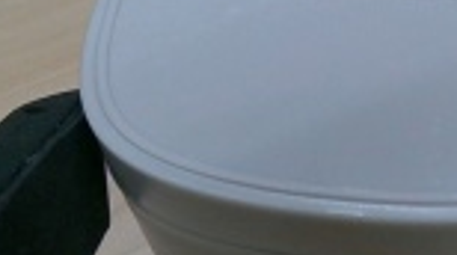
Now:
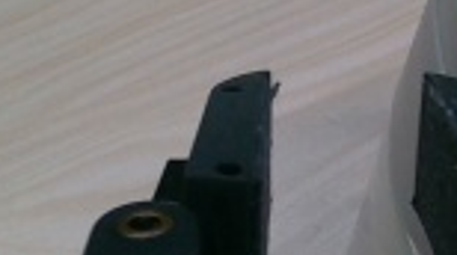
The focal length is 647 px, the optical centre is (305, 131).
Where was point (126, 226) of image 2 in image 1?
on the gripper
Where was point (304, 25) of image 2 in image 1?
out of view
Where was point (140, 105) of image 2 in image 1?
out of view
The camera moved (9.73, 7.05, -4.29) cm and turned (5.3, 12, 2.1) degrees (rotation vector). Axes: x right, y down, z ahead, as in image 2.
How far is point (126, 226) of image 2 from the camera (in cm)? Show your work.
In image 1: it moves with the camera, so can't triangulate
Estimated depth ~ 7.4 cm
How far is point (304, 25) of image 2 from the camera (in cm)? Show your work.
In image 1: out of view, so can't triangulate
Estimated depth ~ 27.1 cm
